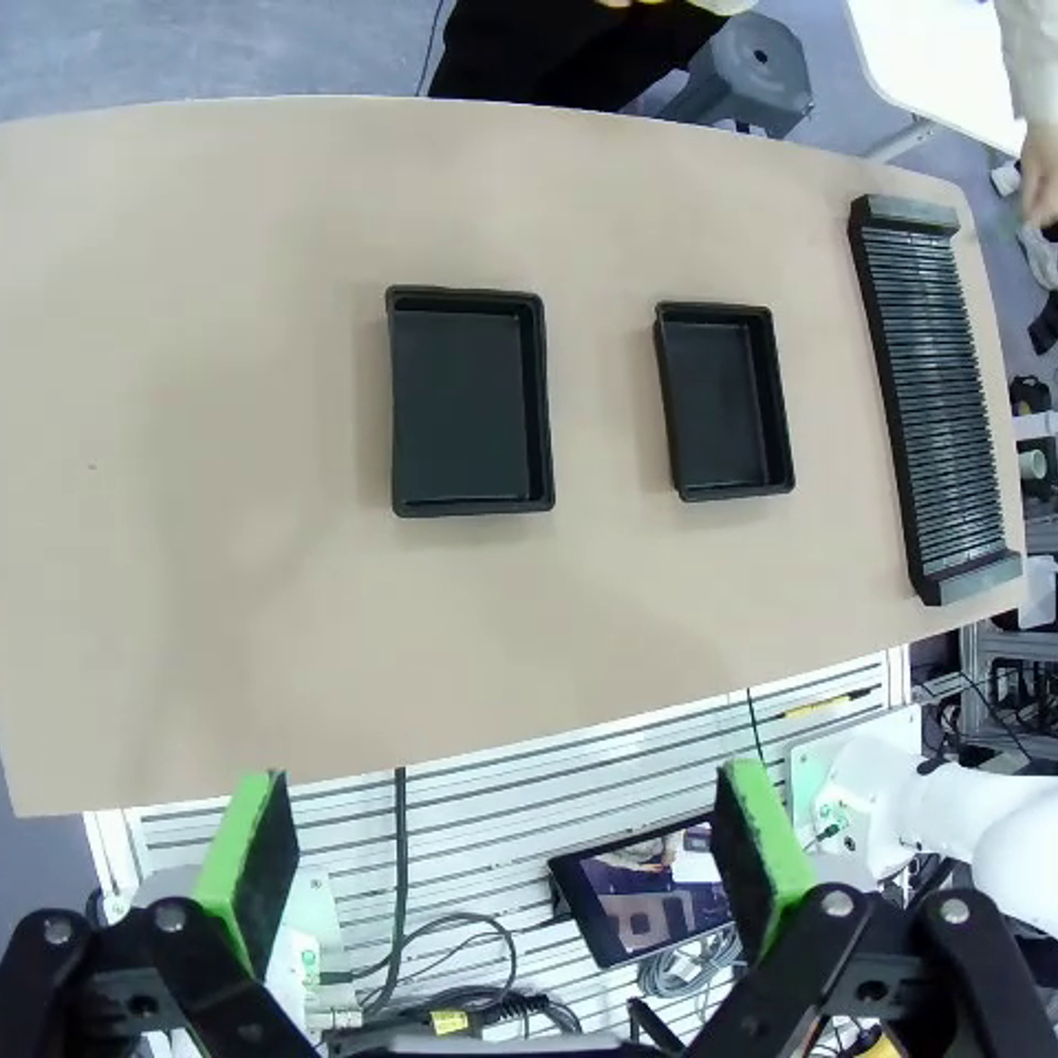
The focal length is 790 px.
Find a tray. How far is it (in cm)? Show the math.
Location: (466, 347)
Endpoints: (396, 402), (546, 397)
Size in pixels = sqrt((546 - 396)^2 + (402 - 397)^2) = 150 px
True size ≈ 12.7 cm
Depth = focal length * true size / size in pixels = 790 * 12.7 / 150 = 66.9 cm
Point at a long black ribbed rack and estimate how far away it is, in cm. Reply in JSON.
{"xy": [959, 556], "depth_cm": 84.9}
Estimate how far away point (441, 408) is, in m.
0.663
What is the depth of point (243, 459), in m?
0.610
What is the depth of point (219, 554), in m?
0.602
